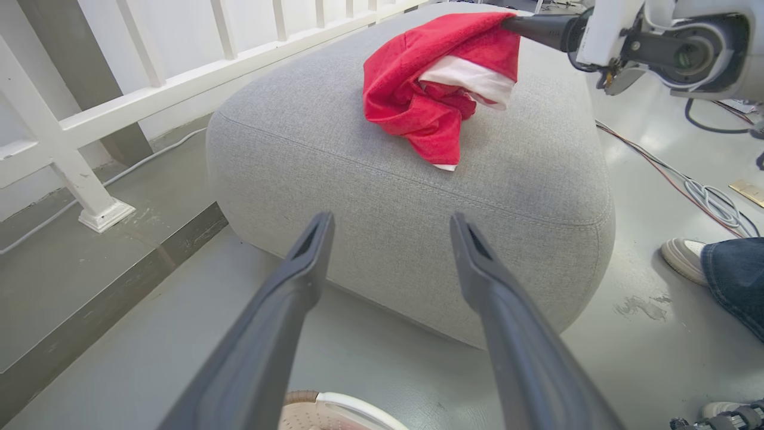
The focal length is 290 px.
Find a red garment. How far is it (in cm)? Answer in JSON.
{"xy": [420, 108], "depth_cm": 28.4}
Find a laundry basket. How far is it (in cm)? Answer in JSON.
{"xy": [314, 411], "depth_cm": 31.8}
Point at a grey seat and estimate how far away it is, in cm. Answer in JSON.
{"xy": [303, 160], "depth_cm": 34.0}
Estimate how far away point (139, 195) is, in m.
0.598
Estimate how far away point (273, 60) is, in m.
0.785
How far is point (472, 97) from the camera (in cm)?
28.7
